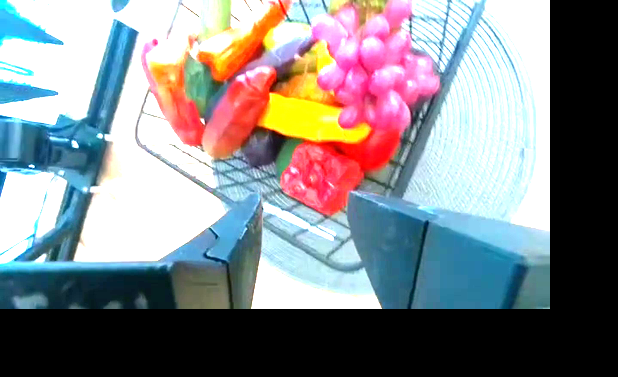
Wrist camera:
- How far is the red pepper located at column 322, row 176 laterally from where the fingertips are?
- Should be 2.7 centimetres right.
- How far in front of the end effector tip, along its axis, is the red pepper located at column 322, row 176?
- Approx. 13.1 centimetres.
